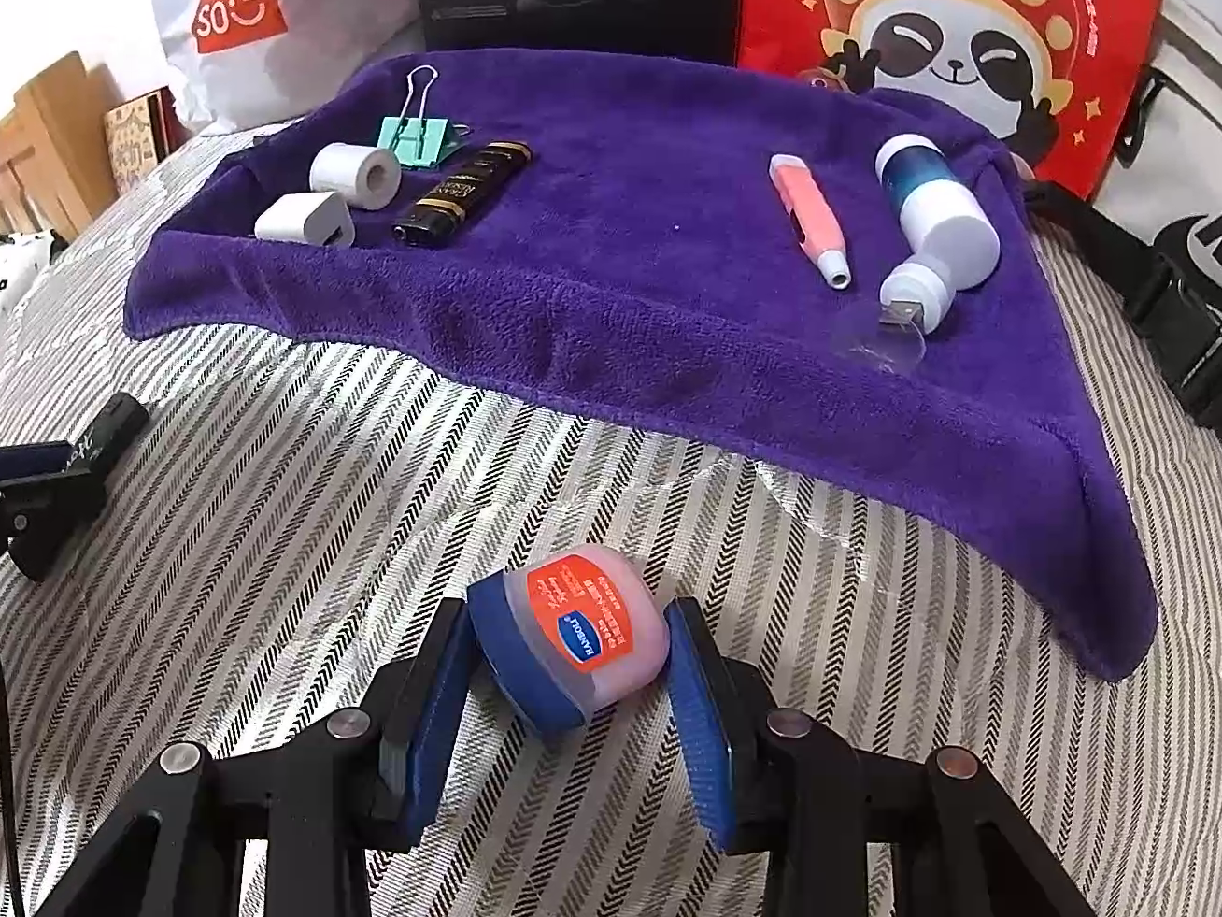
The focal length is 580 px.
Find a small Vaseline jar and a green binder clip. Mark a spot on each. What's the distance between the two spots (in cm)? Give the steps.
Small Vaseline jar: at (569, 632), depth: about 10.6 cm
Green binder clip: at (419, 142), depth: about 23.5 cm
Difference in the image plane: about 19.9 cm
Depth difference = 23.5 - 10.6 = 12.9 cm
Distance = sqrt(difference in the image plane^2 + depth difference^2) = sqrt(19.9^2 + 12.9^2) = 23.7 cm
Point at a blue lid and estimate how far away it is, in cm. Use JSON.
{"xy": [538, 699], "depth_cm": 10.3}
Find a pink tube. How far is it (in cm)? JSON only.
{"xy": [824, 239], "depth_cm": 17.7}
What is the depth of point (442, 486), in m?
0.149
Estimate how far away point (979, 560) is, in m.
0.124
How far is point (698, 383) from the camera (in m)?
0.133
